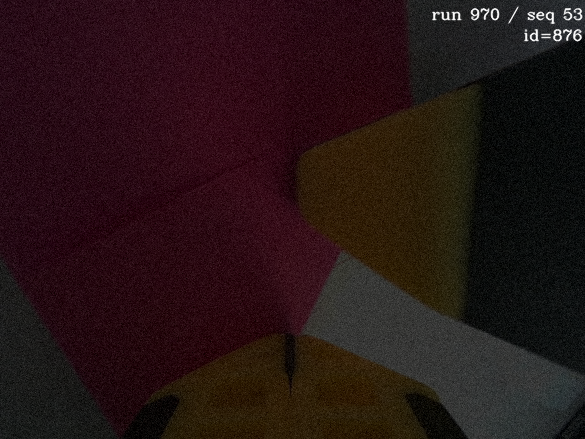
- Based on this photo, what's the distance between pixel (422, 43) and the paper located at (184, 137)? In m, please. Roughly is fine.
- Approx. 0.07 m
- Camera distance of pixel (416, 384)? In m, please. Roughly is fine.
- Approx. 0.07 m
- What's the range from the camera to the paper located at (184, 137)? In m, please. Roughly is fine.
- Approx. 0.07 m
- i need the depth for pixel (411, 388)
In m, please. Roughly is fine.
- Approx. 0.07 m
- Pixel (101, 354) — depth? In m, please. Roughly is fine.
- Approx. 0.07 m
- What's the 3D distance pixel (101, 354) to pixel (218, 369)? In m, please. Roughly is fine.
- Approx. 0.02 m
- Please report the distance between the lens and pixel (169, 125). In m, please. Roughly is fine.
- Approx. 0.06 m
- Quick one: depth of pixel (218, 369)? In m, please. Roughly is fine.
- Approx. 0.07 m
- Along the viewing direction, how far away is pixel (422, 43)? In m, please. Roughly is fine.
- Approx. 0.09 m
